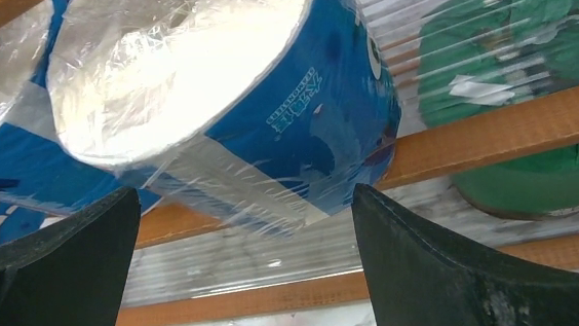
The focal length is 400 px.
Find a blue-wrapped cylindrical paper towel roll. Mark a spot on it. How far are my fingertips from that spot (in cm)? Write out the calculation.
Where the fingertips would meet: at (243, 196), depth ≈ 14.9 cm
Blue-wrapped cylindrical paper towel roll: at (218, 78), depth ≈ 10.4 cm
Ahead = object depth - fingertip depth = 10.4 - 14.9 = -4.5 cm
Right of the fingertips ≈ -0.5 cm
Down from the fingertips ≈ -3.6 cm
Distance = sqrt(ahead^2 + right^2 + down^2) = sqrt((-4.5)^2 + (-0.5)^2 + (-3.6)^2) = 5.8 cm
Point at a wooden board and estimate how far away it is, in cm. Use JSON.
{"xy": [564, 253], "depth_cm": 24.6}
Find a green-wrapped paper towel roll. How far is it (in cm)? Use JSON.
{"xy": [505, 43], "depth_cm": 18.8}
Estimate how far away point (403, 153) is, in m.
0.18
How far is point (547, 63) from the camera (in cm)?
18.0
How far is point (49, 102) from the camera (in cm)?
16.3
